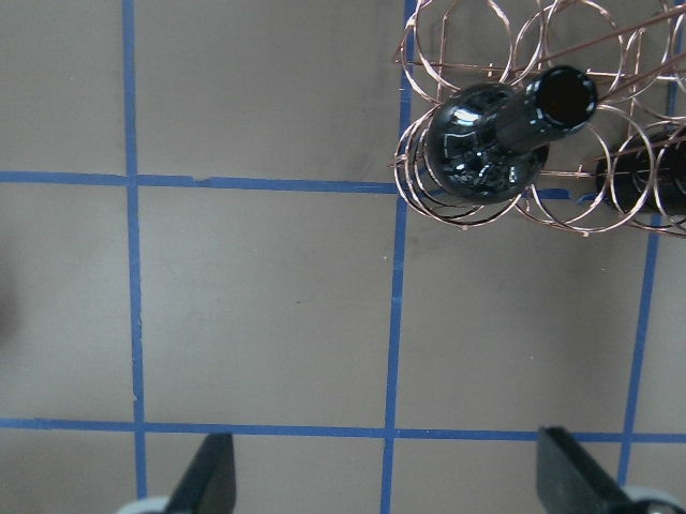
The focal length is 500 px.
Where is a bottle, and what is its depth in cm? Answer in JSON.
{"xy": [491, 131], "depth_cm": 25.4}
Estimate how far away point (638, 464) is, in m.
0.497
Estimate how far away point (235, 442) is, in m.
0.487
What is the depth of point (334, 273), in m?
0.462
